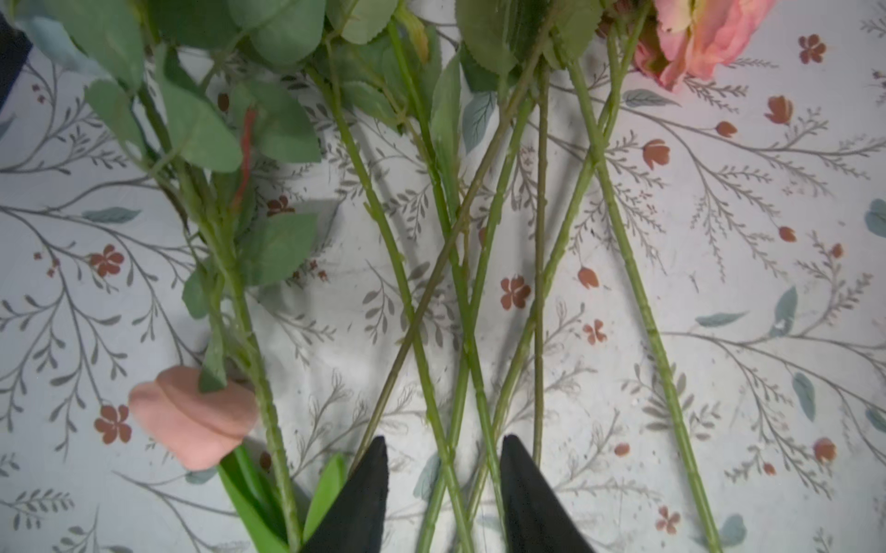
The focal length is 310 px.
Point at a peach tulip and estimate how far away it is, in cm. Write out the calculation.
Location: (201, 425)
Edge pixels: (158, 375), (236, 446)
Size in the image = √((236 - 158)² + (446 - 375)²) = 105 px
Real size ≈ 4.2 cm
Depth = focal length × real size / size in the image = 310 × 4.2 / 105 = 12.4 cm
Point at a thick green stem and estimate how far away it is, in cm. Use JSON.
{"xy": [542, 70], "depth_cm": 15.9}
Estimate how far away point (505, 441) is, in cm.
9.0
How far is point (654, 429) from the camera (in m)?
0.157
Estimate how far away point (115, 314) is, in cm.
15.6
